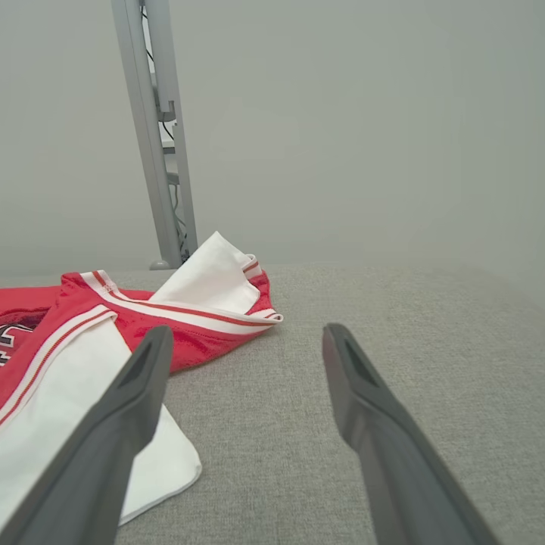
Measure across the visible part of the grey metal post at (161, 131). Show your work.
True size ≈ 7.2 cm
Edges: (137, 135), (183, 128)
Size in pixels = √((183 - 137)² + (135 - 128)²) = 47 px
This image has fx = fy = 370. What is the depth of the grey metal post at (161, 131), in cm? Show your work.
Distance from the camera = focal length × true size / size in pixels = 370 × 7.2 / 47 = 56.7 cm
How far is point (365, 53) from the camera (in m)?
0.528
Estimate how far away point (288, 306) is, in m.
0.316
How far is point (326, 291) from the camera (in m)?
0.338
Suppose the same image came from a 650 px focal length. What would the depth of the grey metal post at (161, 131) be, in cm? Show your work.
Distance from the camera = focal length × true size / size in pixels = 650 × 7.2 / 47 = 99.6 cm
